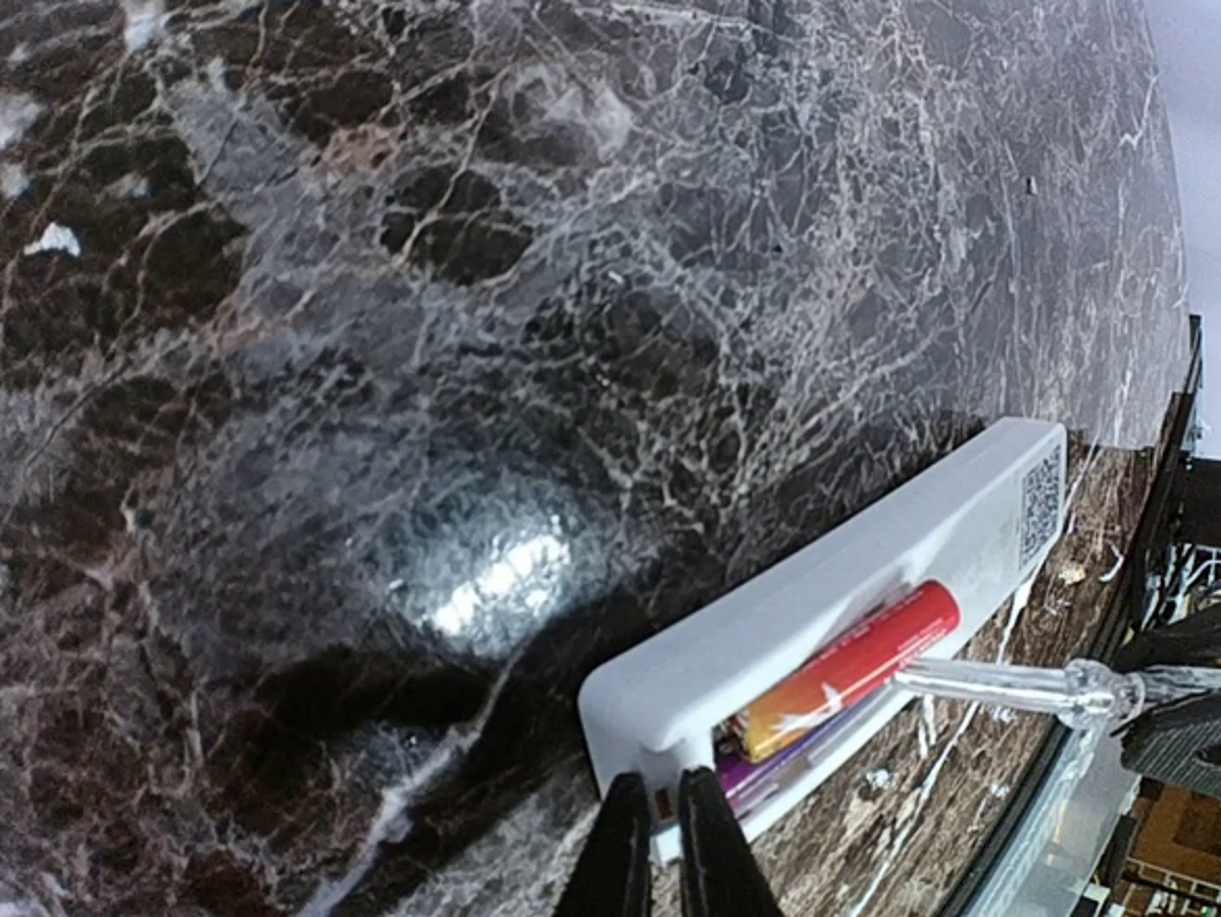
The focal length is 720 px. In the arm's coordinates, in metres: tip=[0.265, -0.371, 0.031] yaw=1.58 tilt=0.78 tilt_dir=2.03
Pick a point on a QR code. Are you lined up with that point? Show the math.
QR code: pixel (1044, 499)
Where the gripper would land if lowered straight down: (593, 751)
Error right in the picture ≈ 0.122 m
Error up in the picture ≈ 0.025 m
Picture right, in the arm's axes = (cos(yaw), sin(yaw)) = (cos(1.58), sin(1.58)) = (-0.009, 1.000)
Picture up, in the arm's axes = (-sin(yaw), cos(yaw)) = (-1.000, -0.009)
Move = error right × picture right + error up × picture up = 0.122 × (-0.009, 1.000) + 0.025 × (-1.000, -0.009) = (-0.026, 0.122) m
Goal = tip + move = (0.265, -0.371) + (-0.026, 0.122) = (0.239, -0.249) m
Distance to move = √((-0.026)² + 0.122²) = 0.125 m
Lined up (within 0.02 m)? 0.125 ≥ 0.02, so no
